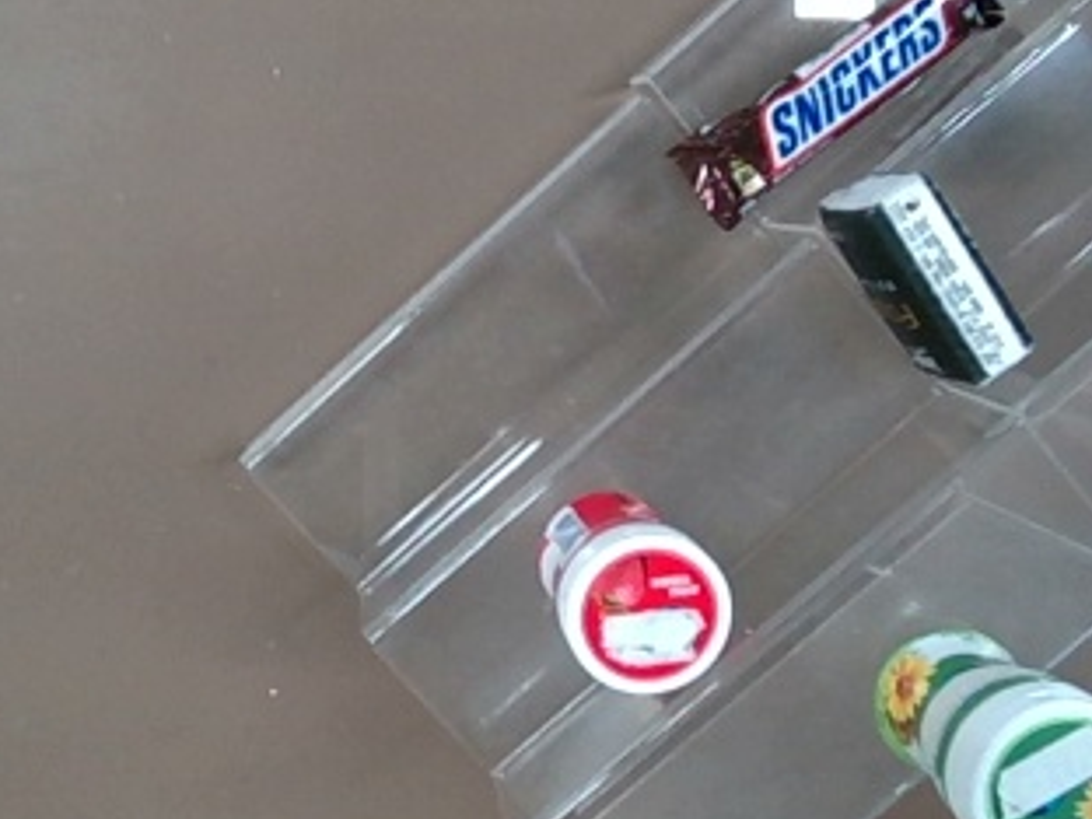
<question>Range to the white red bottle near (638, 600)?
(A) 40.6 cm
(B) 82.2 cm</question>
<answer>A</answer>
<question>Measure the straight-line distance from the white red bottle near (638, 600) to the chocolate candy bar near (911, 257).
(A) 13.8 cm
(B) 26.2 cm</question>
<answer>A</answer>
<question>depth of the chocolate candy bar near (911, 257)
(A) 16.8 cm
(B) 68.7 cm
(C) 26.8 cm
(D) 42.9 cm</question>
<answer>D</answer>
